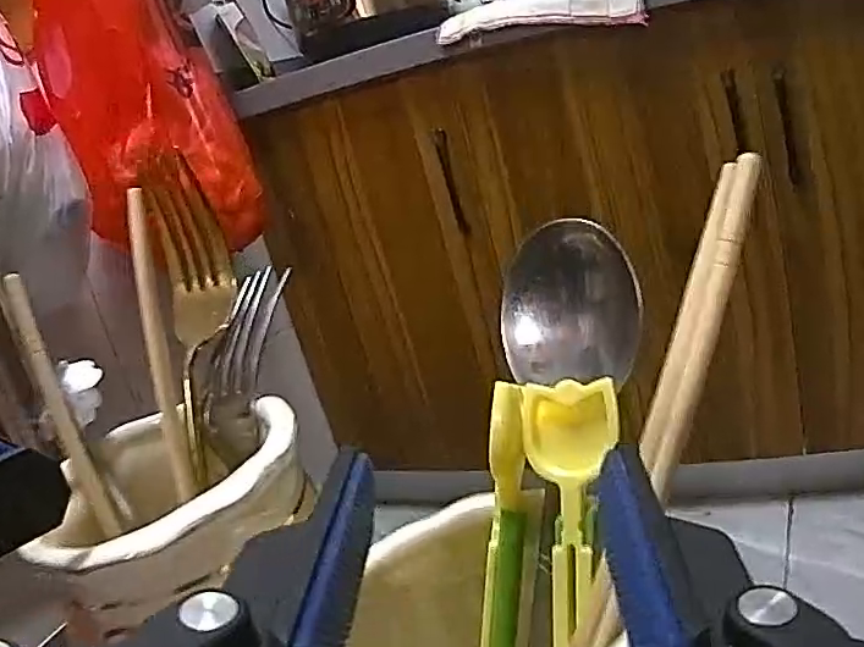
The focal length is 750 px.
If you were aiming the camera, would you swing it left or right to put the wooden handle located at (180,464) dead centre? left
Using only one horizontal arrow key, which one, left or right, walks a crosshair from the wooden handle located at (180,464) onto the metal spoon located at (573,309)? right
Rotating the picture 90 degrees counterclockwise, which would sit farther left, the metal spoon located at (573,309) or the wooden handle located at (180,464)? the metal spoon
